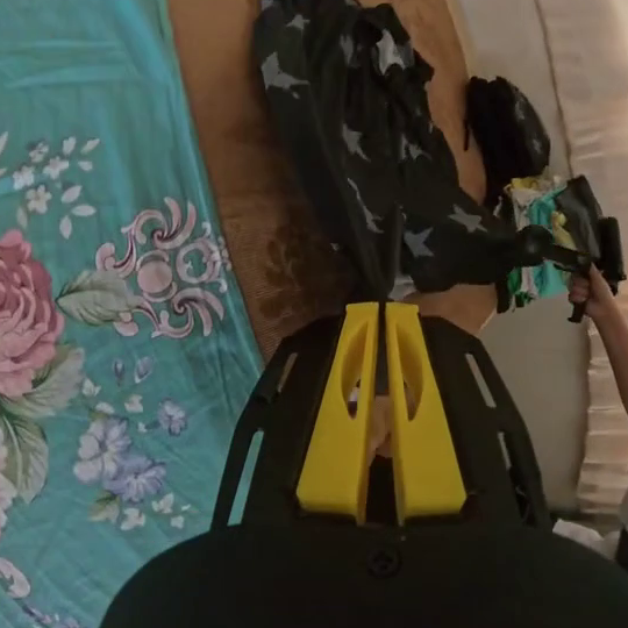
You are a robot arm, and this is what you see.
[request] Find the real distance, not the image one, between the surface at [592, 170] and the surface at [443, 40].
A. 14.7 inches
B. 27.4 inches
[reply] B
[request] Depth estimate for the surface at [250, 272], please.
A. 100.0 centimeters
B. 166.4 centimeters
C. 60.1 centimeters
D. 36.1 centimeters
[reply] D
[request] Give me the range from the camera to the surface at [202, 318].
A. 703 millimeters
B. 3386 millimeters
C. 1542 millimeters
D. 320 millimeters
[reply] D
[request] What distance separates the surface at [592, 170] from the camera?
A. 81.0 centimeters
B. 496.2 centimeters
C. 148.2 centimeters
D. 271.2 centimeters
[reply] A
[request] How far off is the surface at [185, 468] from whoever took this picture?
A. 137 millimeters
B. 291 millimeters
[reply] B
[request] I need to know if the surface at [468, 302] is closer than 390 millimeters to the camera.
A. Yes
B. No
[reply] B
